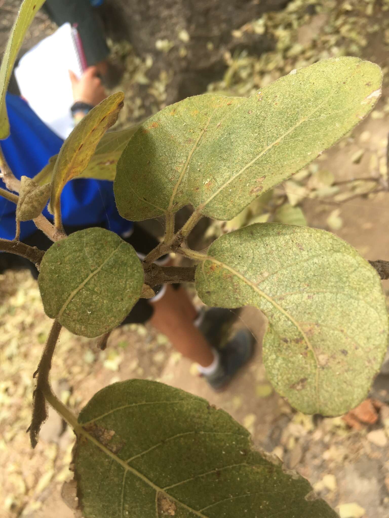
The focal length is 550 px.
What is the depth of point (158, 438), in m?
0.66
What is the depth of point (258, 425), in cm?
138.7
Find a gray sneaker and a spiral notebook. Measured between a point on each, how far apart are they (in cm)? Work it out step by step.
Gray sneaker: pixel (232, 359), depth ≈ 166.3 cm
Spiral notebook: pixel (52, 77), depth ≈ 151.7 cm
Gap in the image plane ≈ 94.5 cm
Depth gap = 166.3 - 151.7 = 14.6 cm
Distance = sqrt(gap in the image plane^2 + depth gap^2) = sqrt(94.5^2 + 14.6^2) = 95.6 cm
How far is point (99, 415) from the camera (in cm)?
69.1
